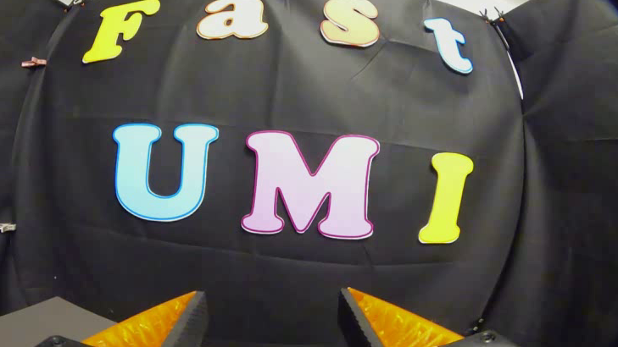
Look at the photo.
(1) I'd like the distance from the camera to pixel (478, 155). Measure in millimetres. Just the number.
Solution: 801
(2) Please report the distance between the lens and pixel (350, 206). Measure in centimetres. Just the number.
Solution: 75.1
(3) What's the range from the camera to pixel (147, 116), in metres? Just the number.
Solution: 0.697
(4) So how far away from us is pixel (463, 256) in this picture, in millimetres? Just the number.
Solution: 782
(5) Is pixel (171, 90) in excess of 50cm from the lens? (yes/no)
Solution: Yes.
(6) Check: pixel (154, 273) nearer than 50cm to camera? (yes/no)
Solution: No.
